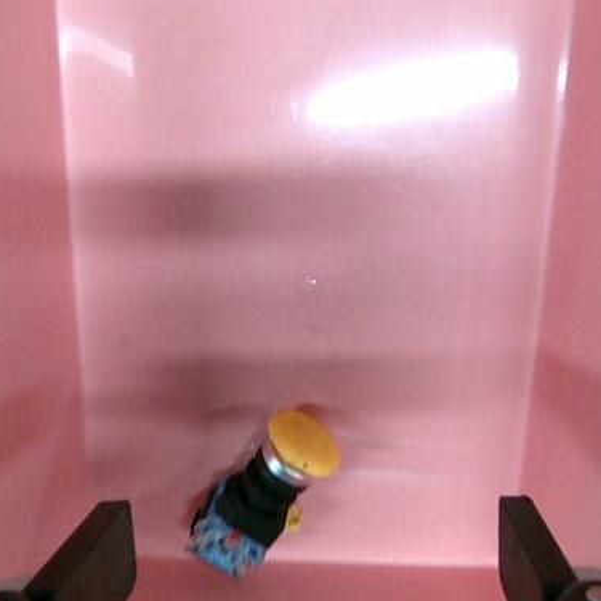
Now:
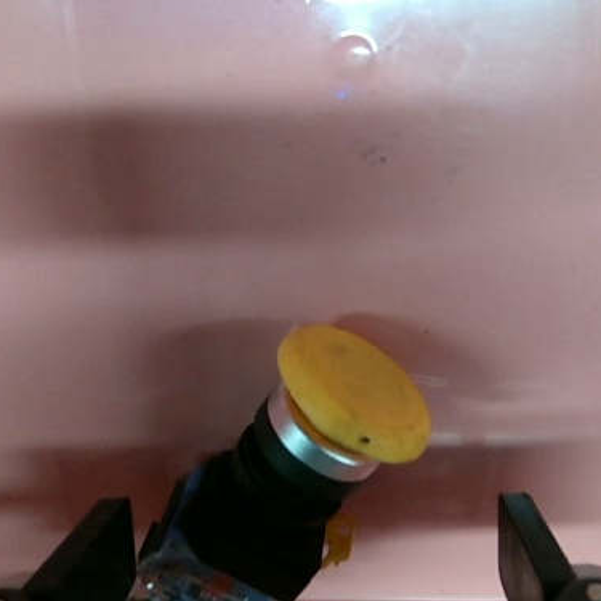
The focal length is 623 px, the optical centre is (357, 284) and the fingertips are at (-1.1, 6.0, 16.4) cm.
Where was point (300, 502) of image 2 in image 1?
[275, 496]
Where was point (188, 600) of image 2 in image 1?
[217, 546]
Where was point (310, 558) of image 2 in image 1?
[279, 524]
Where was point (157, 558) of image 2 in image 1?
[203, 523]
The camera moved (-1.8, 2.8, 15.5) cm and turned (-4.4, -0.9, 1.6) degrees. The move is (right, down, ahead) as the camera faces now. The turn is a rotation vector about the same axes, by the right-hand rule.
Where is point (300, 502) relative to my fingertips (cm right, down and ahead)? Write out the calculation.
In image 1: (275, 496)
Lens distortion: small
With the camera's turn undone = (275, 496) rotated by (4.4, 0.9, -1.6) degrees = (292, 446)
Shift in y = 446 - 502 = -56 px
Pixels from centre = 446 - 284 = 162 px
Depth = (focal length * move down - pixels from centre * move ahead) / shift = (623 * 2.8 - 162 * 15.5) / (-56) = (1744.4 - 2511) / (-56) = -766.6 / (-56) = 13.7 cm
Right of the camera = (x - centre x) * depth / focal length = (300 - 357) * 13.7 / 623 = -1.3 cm
Down from the camera = (y - centre y) * depth / focal length = (502 - 284) * 13.7 / 623 = 4.8 cm
Offset = (right, down, depth) - fingertips = (-1.3, 4.8, 13.7) - (-1.1, 6.0, 16.4) = (-0.2, -1.2, -2.7) cm
Would the fingertips close on that exact spot? maybe
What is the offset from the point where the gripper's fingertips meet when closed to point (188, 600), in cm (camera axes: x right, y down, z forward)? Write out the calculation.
In image 1: (217, 546)
Lens distortion: small
With the camera's turn undone = (217, 546) rotated by (4.4, 0.9, -1.6) degrees = (238, 494)
Shift in y = 494 - 600 = -106 px
Pixels from centre = 494 - 284 = 210 px
Depth = (focal length * move down - pixels from centre * move ahead) / shift = (623 * 2.8 - 210 * 15.5) / (-106) = (1744.4 - 3255) / (-106) = -1510.6 / (-106) = 14.3 cm
Right of the camera = (x - centre x) * depth / focal length = (188 - 357) * 14.3 / 623 = -3.9 cm
Down from the camera = (y - centre y) * depth / focal length = (600 - 284) * 14.3 / 623 = 7.3 cm
Offset = (right, down, depth) - fingertips = (-3.9, 7.3, 14.3) - (-1.1, 6.0, 16.4) = (-2.8, 1.3, -2.1) cm
Would the fingertips close on that exact spot? maybe
